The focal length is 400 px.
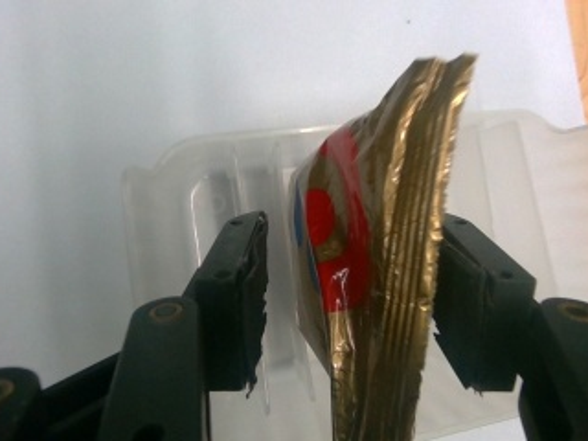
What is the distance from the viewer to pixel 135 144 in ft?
0.803

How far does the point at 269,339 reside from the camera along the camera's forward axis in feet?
0.816

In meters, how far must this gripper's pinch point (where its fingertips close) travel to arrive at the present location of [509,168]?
0.159

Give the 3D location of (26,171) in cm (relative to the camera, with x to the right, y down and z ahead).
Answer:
(-15.4, -2.8, 23.6)

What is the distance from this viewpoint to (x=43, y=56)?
0.240 meters

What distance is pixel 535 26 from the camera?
288 millimetres

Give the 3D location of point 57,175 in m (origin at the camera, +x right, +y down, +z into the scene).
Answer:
(-0.138, -0.026, 0.238)

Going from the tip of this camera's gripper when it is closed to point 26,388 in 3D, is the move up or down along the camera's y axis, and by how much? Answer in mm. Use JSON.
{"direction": "down", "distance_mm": 17}

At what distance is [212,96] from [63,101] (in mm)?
86

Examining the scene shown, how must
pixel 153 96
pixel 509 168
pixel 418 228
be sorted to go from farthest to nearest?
pixel 153 96, pixel 509 168, pixel 418 228

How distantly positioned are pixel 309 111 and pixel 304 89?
0.049 feet

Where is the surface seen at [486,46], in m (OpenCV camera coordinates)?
(0.139, -0.126, 0.282)

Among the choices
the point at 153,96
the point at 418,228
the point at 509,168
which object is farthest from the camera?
the point at 153,96

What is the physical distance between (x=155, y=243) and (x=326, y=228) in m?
0.171

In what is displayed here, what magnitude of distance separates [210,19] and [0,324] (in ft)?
0.718

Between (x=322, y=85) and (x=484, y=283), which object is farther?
(x=322, y=85)

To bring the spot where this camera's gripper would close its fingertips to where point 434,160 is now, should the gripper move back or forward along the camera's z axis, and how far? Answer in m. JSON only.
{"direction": "back", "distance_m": 0.043}

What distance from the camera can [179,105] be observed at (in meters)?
0.250

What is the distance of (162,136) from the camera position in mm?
247

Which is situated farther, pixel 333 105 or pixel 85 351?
pixel 333 105

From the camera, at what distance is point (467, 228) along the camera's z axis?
0.092m

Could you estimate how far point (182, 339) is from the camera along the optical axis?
6.4 centimetres

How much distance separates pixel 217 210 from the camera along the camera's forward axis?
0.815 feet

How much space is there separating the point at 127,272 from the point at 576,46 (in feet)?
1.227

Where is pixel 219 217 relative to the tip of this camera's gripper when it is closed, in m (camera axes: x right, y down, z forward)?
(-0.059, -0.008, 0.136)

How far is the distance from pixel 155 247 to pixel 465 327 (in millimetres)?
202
